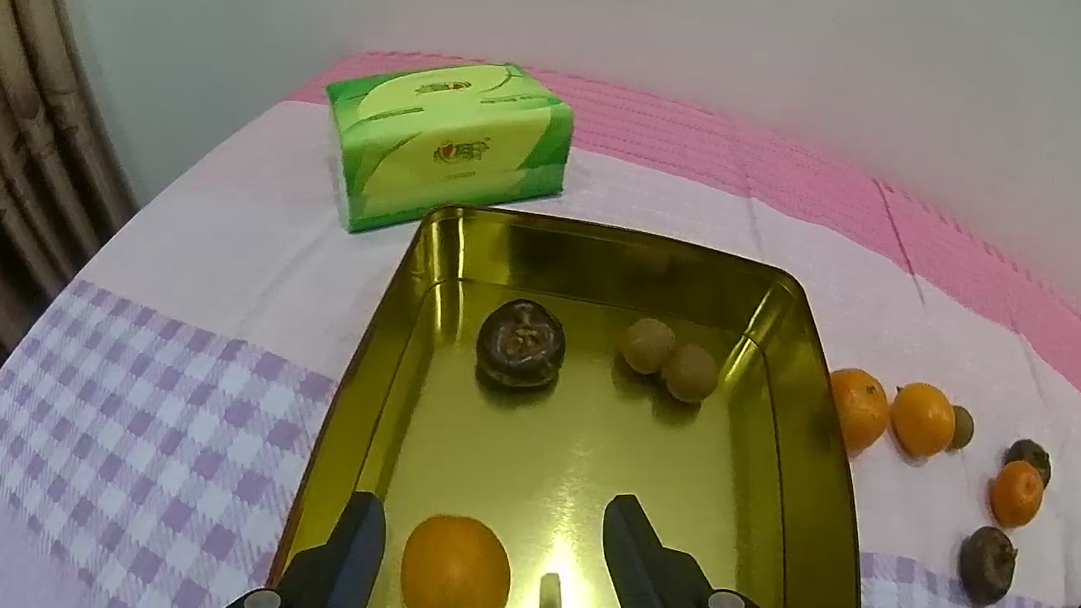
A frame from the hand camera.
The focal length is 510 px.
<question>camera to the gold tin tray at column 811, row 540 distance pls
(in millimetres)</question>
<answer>About 157 millimetres from the camera.</answer>
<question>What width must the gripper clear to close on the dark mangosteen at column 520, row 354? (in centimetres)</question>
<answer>I'd put it at 3.7 centimetres.</answer>
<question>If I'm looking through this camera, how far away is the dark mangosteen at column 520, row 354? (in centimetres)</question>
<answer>20.7 centimetres from the camera.</answer>
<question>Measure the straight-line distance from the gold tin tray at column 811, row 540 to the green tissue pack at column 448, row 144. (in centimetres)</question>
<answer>Roughly 25.2 centimetres.</answer>
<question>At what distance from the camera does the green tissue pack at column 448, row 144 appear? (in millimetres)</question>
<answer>It's 251 millimetres away.</answer>
